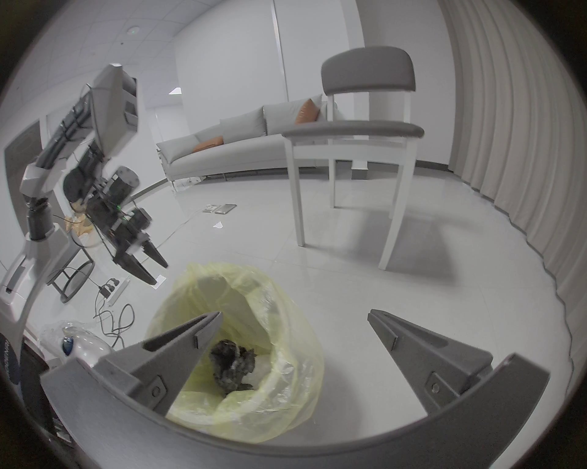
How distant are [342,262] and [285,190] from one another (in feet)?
2.740

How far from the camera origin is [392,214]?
717mm

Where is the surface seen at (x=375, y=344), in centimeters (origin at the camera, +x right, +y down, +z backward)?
(20.5, 27.1, -31.4)

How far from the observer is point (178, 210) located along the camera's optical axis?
48.39 inches

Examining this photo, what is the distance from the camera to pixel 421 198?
0.880 m

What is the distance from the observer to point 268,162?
138.8 centimetres

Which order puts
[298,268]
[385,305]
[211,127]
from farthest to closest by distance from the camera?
1. [211,127]
2. [298,268]
3. [385,305]

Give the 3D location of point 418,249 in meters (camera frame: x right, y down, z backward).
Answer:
(0.512, 0.058, -0.539)

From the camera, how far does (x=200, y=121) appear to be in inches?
80.55

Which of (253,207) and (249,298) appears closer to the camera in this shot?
(249,298)

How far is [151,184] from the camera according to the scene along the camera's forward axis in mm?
2573

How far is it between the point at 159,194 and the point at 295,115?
7.815 ft

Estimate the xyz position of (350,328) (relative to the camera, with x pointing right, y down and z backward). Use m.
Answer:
(0.151, 0.245, -0.363)

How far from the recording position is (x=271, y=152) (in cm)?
130.9

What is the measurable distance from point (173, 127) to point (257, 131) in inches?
98.59

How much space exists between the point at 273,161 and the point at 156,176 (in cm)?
308.7

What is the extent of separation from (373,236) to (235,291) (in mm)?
611

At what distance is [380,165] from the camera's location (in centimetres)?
164.3

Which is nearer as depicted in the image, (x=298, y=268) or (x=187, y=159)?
(x=298, y=268)

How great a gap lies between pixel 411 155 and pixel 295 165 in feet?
1.064

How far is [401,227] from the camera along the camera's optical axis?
67.0cm

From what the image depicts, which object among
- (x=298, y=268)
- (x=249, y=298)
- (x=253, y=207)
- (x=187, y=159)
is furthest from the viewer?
(x=187, y=159)
